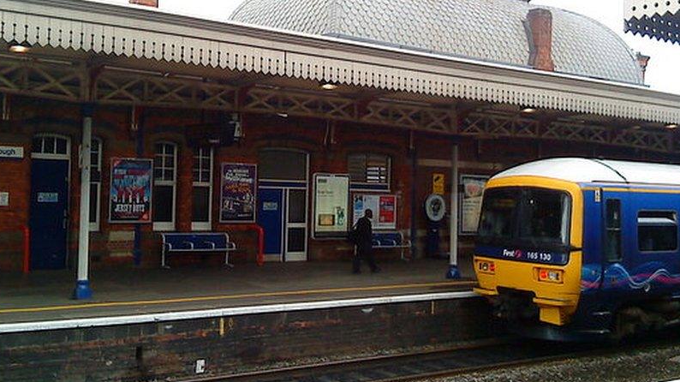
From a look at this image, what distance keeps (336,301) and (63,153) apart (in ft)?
20.8

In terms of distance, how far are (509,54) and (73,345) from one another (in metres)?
19.6

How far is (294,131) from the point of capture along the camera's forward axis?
16.5m

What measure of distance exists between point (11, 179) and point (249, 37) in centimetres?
577

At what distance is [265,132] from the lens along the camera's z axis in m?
16.2

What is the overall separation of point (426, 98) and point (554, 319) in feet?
16.7

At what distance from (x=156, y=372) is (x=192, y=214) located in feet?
19.8

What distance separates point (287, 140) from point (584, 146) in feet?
30.9

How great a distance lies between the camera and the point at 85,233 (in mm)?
11056

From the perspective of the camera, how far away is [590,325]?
36.2 ft

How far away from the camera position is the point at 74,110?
14.0m

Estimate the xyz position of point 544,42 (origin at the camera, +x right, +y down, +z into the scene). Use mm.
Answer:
(7167, -5214, 25861)

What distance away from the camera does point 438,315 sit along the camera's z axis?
12533 millimetres

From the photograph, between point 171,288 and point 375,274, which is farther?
point 375,274

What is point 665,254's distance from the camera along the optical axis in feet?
38.5

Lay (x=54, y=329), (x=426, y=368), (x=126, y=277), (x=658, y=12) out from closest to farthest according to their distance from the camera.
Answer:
1. (x=658, y=12)
2. (x=54, y=329)
3. (x=426, y=368)
4. (x=126, y=277)

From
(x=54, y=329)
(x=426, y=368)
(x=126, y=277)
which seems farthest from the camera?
(x=126, y=277)

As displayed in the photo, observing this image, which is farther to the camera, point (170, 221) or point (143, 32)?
point (170, 221)

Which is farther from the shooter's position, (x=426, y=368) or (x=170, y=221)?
(x=170, y=221)

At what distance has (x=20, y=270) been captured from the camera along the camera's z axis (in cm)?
1358

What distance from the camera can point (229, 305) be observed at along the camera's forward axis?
10.8 m

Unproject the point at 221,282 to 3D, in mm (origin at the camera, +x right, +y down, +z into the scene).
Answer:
(-2111, 1623, 13266)

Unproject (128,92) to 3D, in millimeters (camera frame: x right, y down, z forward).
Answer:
(-3621, -1683, 12755)
